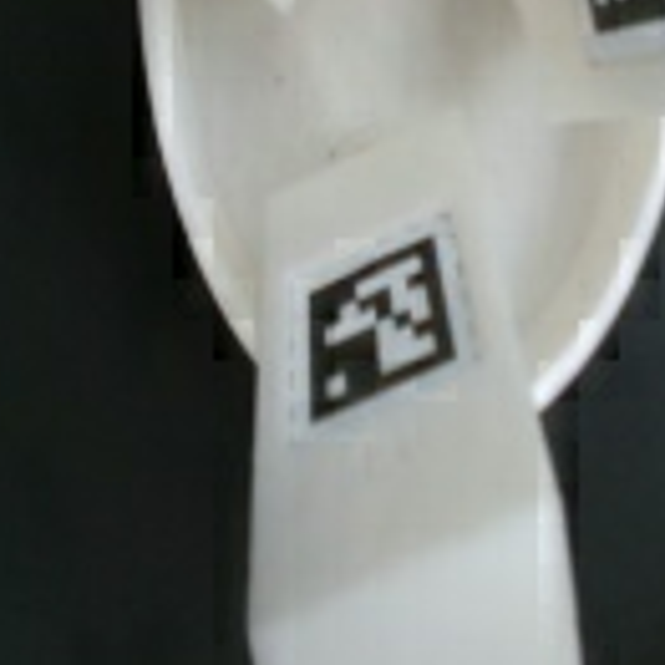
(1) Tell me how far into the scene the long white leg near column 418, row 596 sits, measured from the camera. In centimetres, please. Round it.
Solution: 9 centimetres
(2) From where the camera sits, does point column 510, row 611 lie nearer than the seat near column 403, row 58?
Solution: yes
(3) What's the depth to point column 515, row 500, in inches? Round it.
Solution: 3 inches
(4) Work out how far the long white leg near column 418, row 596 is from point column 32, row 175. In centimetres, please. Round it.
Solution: 12 centimetres
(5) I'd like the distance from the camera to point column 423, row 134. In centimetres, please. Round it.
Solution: 14 centimetres
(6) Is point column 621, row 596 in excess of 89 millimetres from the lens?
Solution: yes
